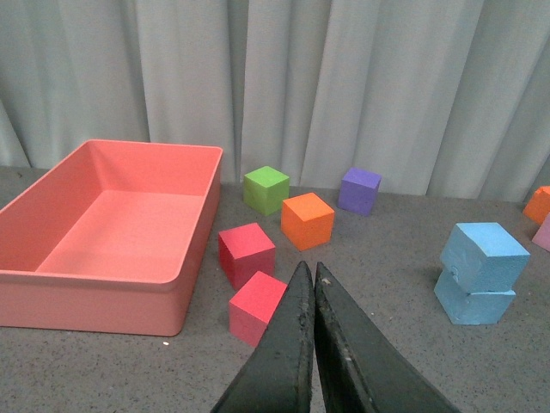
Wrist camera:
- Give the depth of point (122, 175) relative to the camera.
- 63.3 cm.
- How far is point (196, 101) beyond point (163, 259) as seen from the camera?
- 11.4 cm.
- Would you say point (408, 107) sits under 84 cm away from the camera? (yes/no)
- Yes.
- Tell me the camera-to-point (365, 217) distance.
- 63.7 cm.
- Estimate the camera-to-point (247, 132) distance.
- 64.0 cm.
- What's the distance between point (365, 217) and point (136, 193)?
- 43.4 cm.
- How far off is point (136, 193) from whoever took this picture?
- 64.9 cm.
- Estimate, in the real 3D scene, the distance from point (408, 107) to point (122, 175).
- 53.8 cm.
